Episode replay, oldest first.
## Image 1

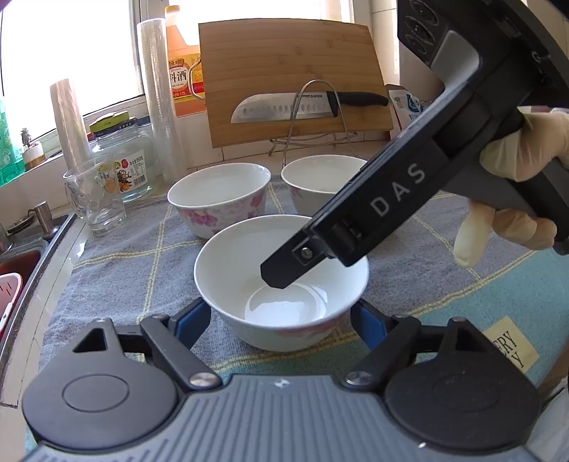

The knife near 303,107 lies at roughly 0.411 m from the camera.
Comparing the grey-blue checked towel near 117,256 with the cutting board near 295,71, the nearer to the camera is the grey-blue checked towel.
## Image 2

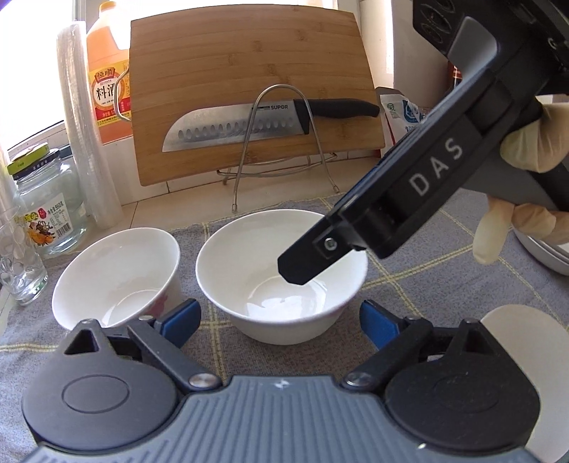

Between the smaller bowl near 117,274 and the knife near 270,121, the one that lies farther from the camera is the knife.
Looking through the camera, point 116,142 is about 0.322 m away.
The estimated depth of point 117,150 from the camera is 0.329 m.
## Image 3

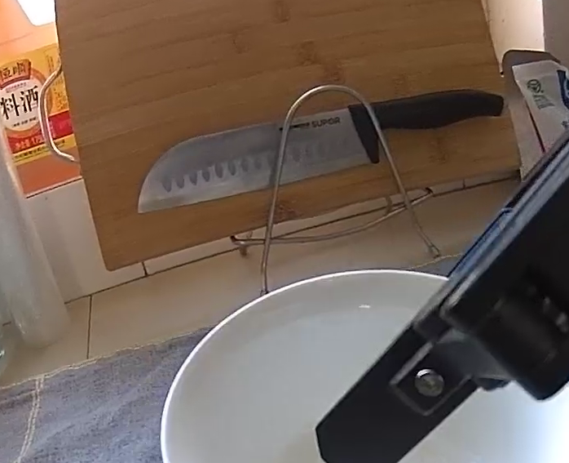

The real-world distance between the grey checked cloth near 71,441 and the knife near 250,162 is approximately 0.233 m.
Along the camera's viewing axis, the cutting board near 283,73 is 0.466 m out.
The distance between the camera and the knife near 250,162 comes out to 0.454 m.
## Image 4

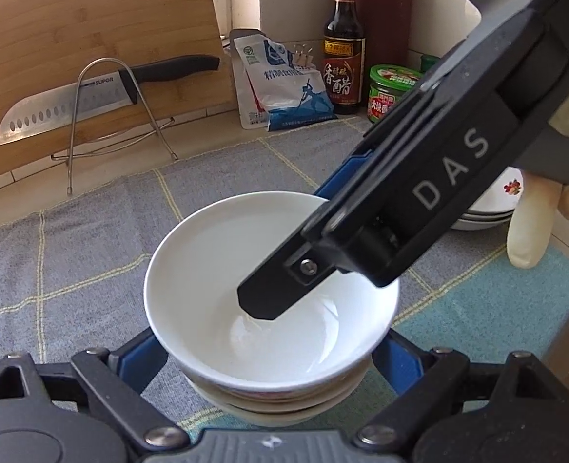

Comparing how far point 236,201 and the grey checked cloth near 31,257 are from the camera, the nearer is point 236,201.
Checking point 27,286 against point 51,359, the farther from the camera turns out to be point 27,286.
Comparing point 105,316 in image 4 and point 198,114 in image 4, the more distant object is point 198,114 in image 4.
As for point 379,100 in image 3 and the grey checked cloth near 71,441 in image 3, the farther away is point 379,100 in image 3.
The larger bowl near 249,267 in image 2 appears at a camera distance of 0.203 m.
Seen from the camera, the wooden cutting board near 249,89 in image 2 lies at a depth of 0.298 m.
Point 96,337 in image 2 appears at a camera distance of 0.071 m.
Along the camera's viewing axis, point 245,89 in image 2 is 0.297 m out.
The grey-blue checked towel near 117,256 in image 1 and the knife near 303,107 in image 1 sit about 0.363 m from each other.
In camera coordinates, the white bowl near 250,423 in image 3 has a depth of 0.171 m.
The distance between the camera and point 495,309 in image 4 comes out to 0.259 m.
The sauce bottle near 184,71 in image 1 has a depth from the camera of 0.395 m.
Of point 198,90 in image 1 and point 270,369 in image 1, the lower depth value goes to point 270,369 in image 1.
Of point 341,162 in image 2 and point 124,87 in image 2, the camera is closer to point 124,87 in image 2.
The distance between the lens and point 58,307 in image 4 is 0.256 m.
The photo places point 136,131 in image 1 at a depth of 0.363 m.
